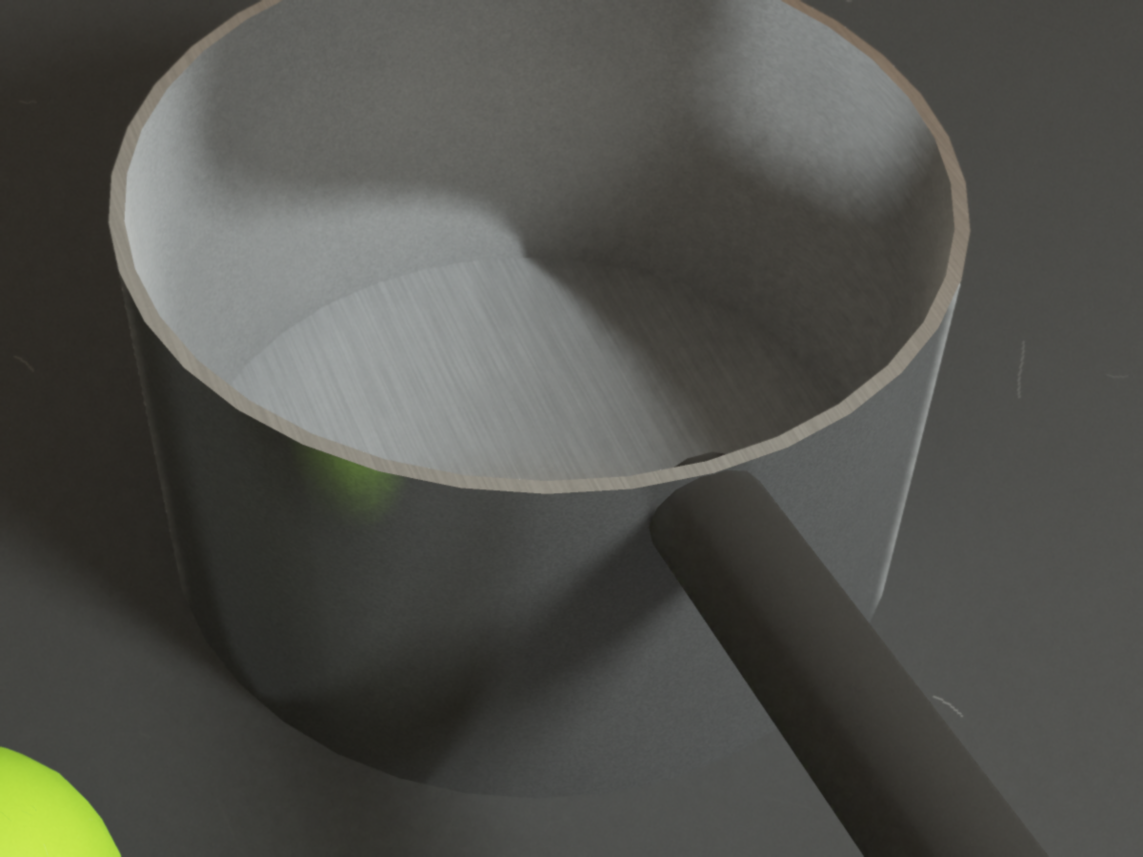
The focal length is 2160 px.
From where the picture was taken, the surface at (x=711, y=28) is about 491 millimetres away.
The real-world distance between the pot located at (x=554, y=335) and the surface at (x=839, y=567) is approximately 128 millimetres.
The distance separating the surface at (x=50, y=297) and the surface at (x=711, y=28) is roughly 179 millimetres.
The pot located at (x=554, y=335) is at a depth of 531 millimetres.
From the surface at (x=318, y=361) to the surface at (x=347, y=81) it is 69 millimetres.
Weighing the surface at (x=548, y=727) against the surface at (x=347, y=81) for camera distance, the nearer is the surface at (x=548, y=727).
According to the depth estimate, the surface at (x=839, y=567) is 428 millimetres from the camera.
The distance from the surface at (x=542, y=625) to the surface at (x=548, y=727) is 33 millimetres.
